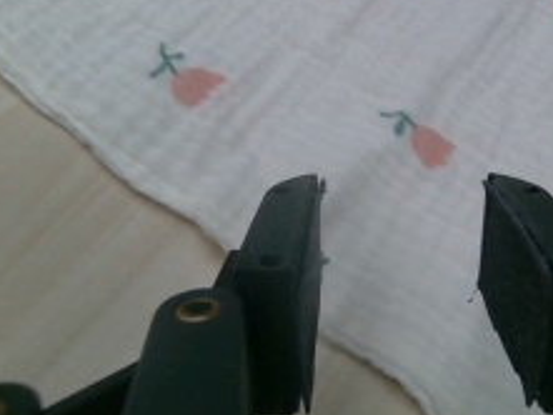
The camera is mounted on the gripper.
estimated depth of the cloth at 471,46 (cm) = 20
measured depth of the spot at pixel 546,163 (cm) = 17
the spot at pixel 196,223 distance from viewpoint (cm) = 17
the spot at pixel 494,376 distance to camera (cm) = 14
